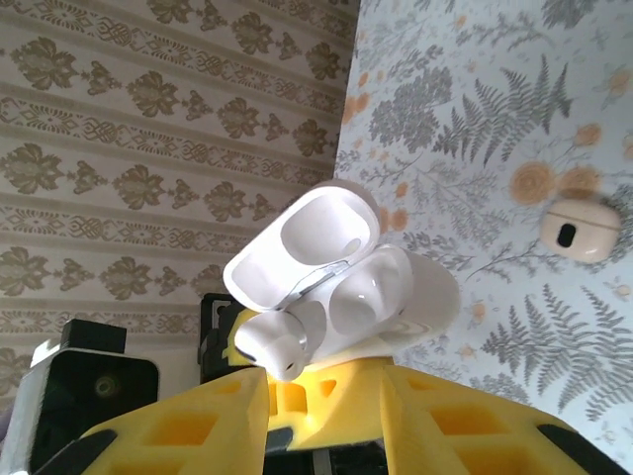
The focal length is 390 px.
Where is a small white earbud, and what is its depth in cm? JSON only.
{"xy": [271, 338], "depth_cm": 10.5}
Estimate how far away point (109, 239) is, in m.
0.576
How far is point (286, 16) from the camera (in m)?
0.667
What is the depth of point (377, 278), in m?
0.096
